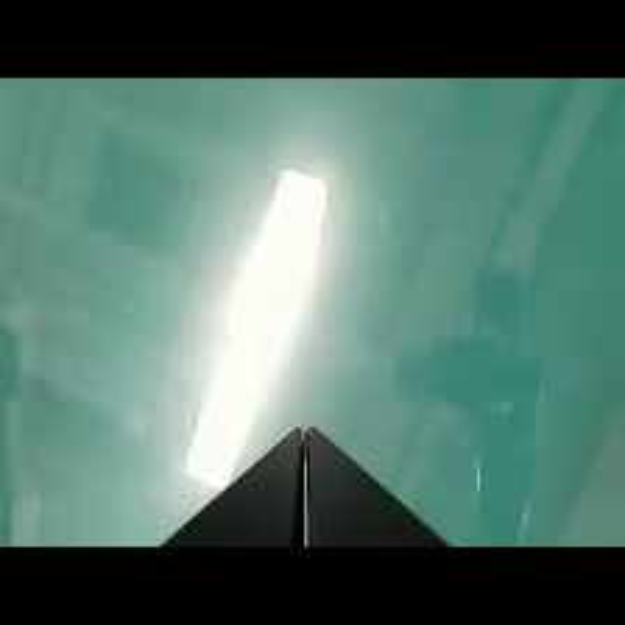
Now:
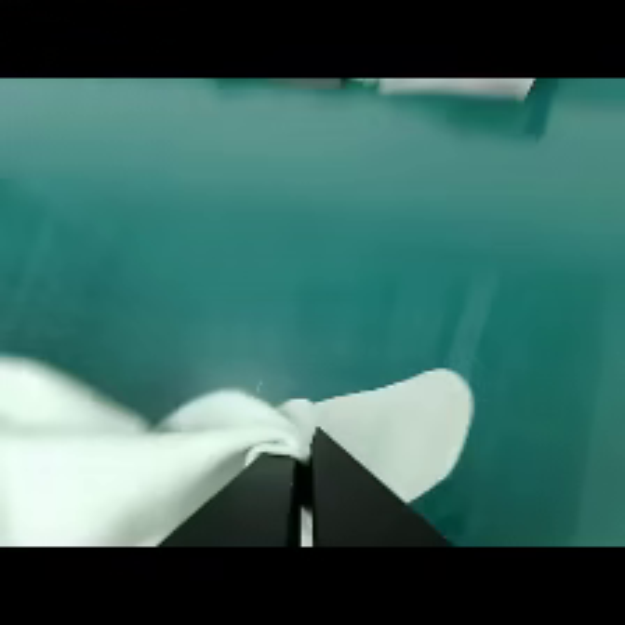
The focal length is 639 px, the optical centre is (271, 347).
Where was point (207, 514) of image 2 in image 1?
on the gripper
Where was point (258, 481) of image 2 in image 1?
on the gripper
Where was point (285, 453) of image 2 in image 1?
moved
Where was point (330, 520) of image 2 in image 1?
on the gripper
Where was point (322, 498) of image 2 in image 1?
on the gripper
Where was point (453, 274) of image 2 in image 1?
out of view
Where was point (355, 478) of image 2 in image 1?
on the gripper
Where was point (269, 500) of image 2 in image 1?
on the gripper
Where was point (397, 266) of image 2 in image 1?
out of view
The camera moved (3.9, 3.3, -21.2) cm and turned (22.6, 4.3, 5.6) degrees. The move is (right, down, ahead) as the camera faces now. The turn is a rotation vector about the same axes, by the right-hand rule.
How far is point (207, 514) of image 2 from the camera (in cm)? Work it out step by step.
In image 1: it moves with the camera, so can't triangulate
Estimated depth ≈ 11.6 cm
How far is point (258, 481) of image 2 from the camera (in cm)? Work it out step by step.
In image 1: it moves with the camera, so can't triangulate
Estimated depth ≈ 13.1 cm
